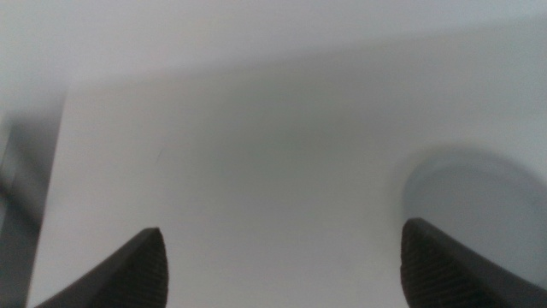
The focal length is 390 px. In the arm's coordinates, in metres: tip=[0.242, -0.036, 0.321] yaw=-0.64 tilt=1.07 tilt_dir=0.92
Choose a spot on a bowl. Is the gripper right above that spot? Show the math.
Bowl: at (479, 205)
Where the gripper would land: below the picture
Gap right in the picture ≈ 0.248 m
Gap up in the picture ≈ 0.199 m
Picture right, in the arm's axes = (cos(yaw), sin(yaw)) = (cos(-0.64), sin(-0.64)) = (0.802, -0.597)
Picture up, in the arm's axes = (-sin(yaw), cos(yaw)) = (0.597, 0.802)
Move = gap right × picture right + gap up × picture up = 0.248 × (0.802, -0.597) + 0.199 × (0.597, 0.802) = (0.318, 0.012) m
Goal = tip + move = (0.242, -0.036) + (0.318, 0.012) = (0.560, -0.024) m
Length of the move = √(0.318² + 0.012²) = 0.318 m
Lined up (within 0.02 m)? 0.318 ≥ 0.02, so no
